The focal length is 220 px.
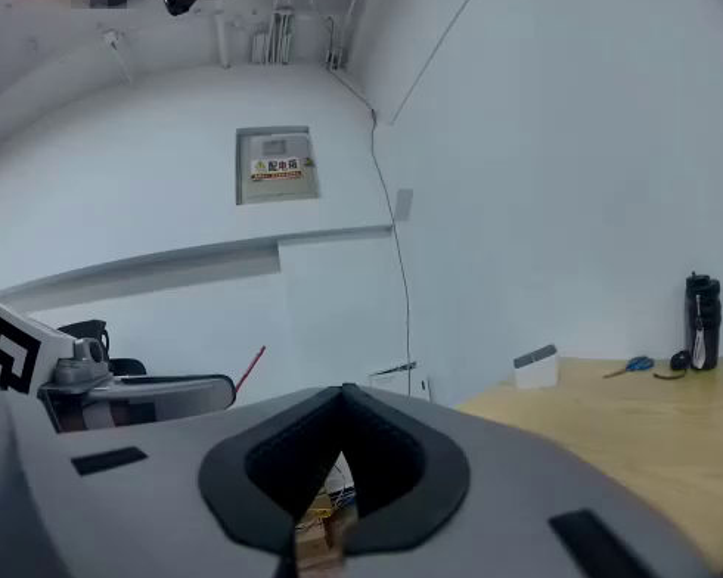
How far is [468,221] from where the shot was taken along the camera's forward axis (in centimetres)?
87.7

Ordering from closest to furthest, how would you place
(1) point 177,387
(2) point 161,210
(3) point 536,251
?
(1) point 177,387
(3) point 536,251
(2) point 161,210

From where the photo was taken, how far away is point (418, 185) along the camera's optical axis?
1113mm

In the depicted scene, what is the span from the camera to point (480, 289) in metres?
0.888

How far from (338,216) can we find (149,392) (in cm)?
112.4

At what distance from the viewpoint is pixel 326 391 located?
0.351 ft

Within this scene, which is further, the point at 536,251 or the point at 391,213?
the point at 391,213

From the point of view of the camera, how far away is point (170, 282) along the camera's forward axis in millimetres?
933

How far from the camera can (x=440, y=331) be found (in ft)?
3.840

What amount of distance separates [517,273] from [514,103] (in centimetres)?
58.8

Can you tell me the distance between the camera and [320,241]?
3.717 feet

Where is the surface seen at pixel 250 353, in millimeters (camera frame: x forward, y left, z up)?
(1027, 555, -330)

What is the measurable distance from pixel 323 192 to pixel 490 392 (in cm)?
113.8

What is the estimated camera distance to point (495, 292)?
0.817 m

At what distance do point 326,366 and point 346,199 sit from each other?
88.0cm

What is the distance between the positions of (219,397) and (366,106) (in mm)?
1834

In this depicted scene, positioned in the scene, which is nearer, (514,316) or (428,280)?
(514,316)

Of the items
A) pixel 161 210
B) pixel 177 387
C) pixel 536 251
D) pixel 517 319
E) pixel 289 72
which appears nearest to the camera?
pixel 177 387

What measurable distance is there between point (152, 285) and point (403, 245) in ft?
4.623

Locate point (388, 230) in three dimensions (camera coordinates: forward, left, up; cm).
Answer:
(127.0, -16.2, 33.8)

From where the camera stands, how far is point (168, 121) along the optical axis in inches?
34.56

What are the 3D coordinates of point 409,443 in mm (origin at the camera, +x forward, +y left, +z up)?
(66, -16, -51)
